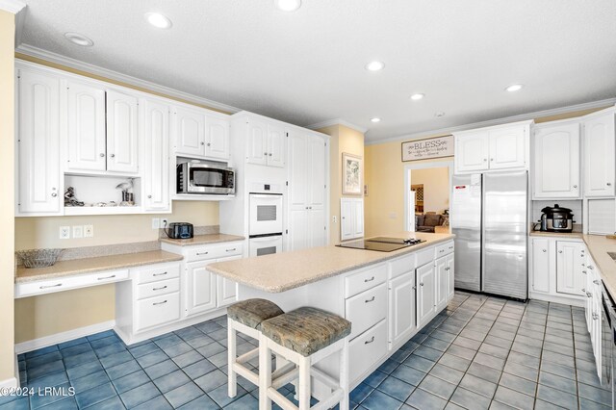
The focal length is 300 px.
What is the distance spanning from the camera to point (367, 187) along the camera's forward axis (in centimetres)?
625

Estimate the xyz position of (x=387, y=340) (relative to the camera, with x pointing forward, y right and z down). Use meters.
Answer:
(2.33, 0.61, 1.04)

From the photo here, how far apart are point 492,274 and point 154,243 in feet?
14.2

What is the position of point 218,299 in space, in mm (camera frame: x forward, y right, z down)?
(3357, -998, 1051)

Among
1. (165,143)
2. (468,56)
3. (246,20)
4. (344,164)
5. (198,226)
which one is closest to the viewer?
(246,20)

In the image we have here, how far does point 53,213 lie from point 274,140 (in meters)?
2.36

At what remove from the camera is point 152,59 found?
2721 mm

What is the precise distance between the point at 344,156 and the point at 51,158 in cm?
351

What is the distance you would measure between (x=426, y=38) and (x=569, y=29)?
1.01m

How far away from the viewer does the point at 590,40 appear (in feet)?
7.87

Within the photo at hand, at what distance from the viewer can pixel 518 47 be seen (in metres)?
2.50

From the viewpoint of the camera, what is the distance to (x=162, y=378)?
87.7 inches

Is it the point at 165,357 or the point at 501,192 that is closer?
the point at 165,357

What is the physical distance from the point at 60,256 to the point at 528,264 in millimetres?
5320

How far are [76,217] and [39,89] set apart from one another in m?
1.12

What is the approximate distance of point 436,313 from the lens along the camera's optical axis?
10.4 ft

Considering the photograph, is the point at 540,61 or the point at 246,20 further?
the point at 540,61

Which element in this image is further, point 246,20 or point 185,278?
point 185,278

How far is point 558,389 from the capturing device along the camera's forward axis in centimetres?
208

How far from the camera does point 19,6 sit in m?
1.99

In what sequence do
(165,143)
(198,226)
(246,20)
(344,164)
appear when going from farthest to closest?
(344,164) → (198,226) → (165,143) → (246,20)

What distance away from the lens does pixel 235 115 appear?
3.63 metres

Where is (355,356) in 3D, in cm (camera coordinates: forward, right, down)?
(198, 31, 99)
